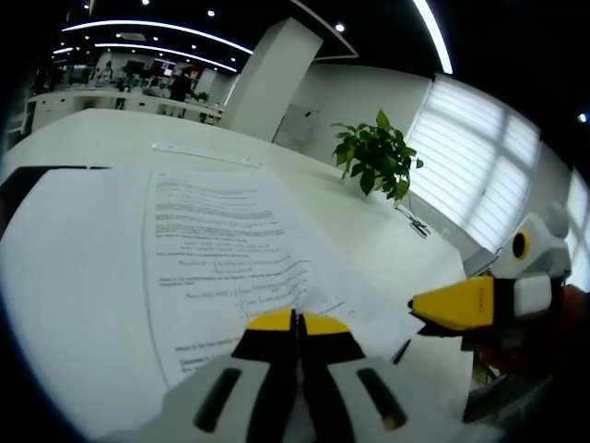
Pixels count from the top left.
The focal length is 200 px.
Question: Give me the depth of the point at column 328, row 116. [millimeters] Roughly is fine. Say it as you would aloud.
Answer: two thousand eight hundred seventy-one millimetres

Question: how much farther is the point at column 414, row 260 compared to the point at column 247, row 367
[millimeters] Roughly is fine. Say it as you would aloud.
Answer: three hundred eighteen millimetres

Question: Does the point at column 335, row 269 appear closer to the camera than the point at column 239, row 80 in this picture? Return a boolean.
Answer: true

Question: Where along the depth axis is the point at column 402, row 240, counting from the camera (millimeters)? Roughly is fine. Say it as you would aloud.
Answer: four hundred sixty-seven millimetres

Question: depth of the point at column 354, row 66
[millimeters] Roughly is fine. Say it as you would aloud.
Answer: two thousand five hundred forty-two millimetres

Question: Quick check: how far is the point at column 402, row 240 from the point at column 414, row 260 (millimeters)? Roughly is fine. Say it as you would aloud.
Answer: one hundred seven millimetres

